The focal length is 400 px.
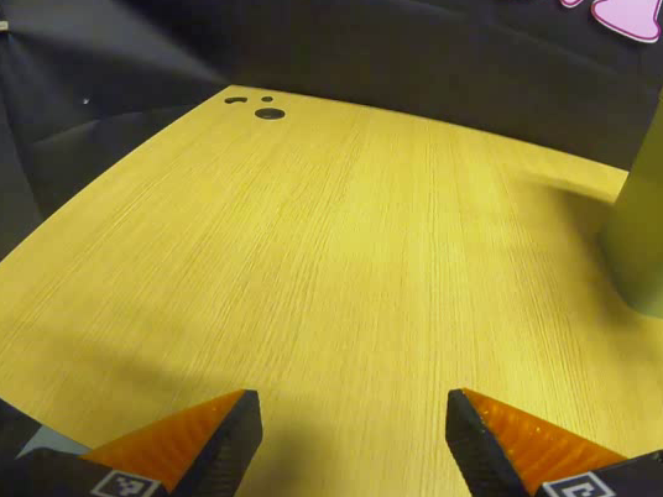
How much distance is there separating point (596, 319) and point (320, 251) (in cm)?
32.4

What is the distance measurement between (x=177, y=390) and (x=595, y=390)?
0.37m

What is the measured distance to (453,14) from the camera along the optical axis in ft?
1.71

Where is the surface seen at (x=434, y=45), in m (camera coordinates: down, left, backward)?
(-0.388, -0.172, -0.569)

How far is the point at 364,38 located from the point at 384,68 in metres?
0.07

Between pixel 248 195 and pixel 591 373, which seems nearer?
pixel 591 373

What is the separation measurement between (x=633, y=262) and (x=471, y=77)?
444mm

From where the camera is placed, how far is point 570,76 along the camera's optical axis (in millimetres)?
543

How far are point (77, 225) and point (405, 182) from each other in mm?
429

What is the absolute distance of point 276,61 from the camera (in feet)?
2.15

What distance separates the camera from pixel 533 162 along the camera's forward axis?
2.155 ft

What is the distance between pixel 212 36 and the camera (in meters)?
0.62

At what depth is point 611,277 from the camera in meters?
0.43

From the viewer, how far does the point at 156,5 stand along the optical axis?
0.56 m

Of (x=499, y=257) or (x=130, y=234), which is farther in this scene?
(x=499, y=257)

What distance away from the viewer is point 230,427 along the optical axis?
12.1 cm

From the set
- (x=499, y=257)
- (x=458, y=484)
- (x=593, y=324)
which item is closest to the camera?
(x=458, y=484)

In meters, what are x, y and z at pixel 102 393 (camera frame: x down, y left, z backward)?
(0.129, 0.176, -0.248)

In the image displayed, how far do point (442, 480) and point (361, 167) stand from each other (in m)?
0.46

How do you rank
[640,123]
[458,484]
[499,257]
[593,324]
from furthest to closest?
[640,123], [499,257], [593,324], [458,484]

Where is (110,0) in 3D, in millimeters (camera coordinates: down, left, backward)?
(-530, 440, -531)

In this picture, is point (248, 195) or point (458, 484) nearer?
point (458, 484)

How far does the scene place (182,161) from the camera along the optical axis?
511 mm
